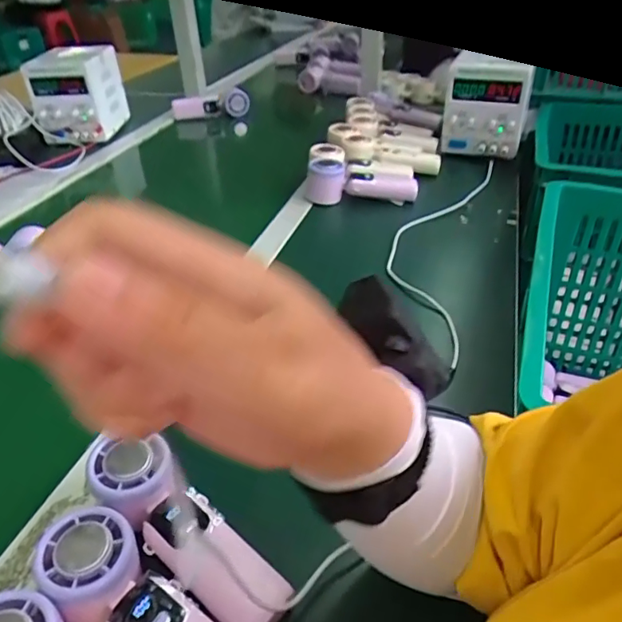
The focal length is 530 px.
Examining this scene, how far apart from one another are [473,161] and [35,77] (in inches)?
33.40

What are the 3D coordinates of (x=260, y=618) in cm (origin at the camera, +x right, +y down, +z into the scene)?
(-3.0, 18.1, 30.8)

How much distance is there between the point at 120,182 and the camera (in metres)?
1.252

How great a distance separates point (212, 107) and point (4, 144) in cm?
50.7

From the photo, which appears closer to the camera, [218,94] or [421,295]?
[421,295]

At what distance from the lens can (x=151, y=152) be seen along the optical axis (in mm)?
1281

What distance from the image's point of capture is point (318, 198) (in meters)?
0.826

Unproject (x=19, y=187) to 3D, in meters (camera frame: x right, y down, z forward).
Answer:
(-0.507, -0.214, 0.913)

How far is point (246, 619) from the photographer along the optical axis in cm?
30.9

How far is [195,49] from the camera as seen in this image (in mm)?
1304

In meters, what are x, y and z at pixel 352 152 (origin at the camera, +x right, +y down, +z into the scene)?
(0.070, -0.265, 0.879)

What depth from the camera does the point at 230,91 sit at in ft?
4.168

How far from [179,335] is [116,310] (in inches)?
0.57

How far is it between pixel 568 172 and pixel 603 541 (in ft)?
2.097

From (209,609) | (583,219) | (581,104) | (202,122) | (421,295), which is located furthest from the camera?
(202,122)

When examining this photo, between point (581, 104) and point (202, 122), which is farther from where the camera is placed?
point (202, 122)

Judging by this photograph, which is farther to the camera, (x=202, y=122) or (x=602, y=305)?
(x=202, y=122)

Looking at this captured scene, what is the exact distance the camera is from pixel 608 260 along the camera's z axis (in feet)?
2.400

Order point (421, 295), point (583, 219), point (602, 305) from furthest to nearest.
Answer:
1. point (602, 305)
2. point (583, 219)
3. point (421, 295)

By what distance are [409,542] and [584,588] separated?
92 mm

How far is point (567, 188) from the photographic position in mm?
675

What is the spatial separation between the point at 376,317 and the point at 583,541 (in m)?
0.124

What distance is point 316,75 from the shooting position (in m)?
1.553
